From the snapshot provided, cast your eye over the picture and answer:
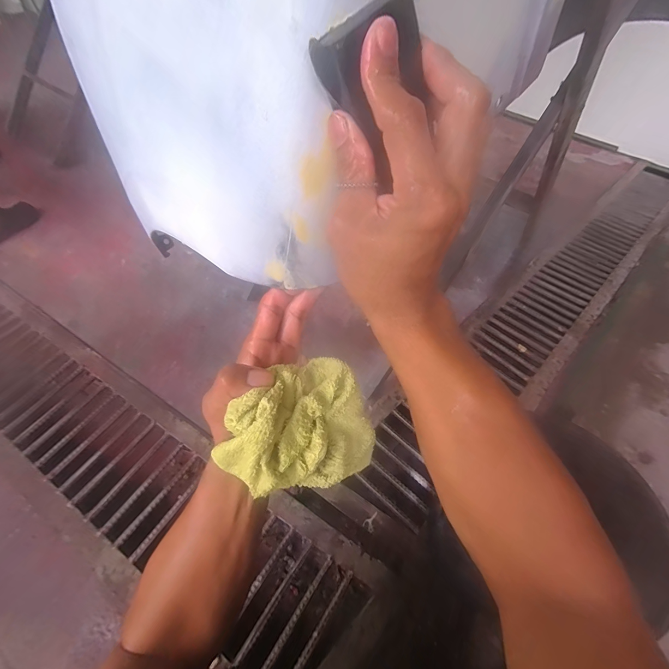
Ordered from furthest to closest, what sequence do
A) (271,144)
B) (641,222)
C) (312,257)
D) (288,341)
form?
(641,222), (288,341), (312,257), (271,144)

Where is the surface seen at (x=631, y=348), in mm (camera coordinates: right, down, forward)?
(963, 45, 1045)

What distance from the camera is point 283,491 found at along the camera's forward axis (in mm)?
745

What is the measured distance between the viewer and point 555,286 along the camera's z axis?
4.153 feet

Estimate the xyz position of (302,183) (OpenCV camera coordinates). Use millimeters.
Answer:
(-20, -96, 204)

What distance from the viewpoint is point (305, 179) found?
20.3 centimetres

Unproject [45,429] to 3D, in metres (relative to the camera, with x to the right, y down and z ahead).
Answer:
(-0.769, 0.253, 0.856)

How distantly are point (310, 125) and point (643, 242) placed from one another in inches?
76.64

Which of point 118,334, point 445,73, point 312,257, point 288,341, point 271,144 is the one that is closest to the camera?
point 445,73

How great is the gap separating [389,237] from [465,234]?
642 mm

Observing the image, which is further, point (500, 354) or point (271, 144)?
point (500, 354)

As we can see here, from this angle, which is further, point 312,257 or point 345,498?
point 345,498

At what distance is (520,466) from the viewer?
0.197 metres

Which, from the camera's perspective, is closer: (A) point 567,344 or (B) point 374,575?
(B) point 374,575

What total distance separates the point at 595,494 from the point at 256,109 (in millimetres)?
701

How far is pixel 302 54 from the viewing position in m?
0.167

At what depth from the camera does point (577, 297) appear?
4.000ft

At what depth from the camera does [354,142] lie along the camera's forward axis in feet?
0.586

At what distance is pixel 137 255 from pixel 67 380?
1.763 feet

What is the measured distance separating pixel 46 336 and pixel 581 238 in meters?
2.142

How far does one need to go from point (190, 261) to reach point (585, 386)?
139.4cm

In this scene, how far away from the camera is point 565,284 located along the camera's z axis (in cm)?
127.4

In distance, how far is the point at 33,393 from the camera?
36.31 inches
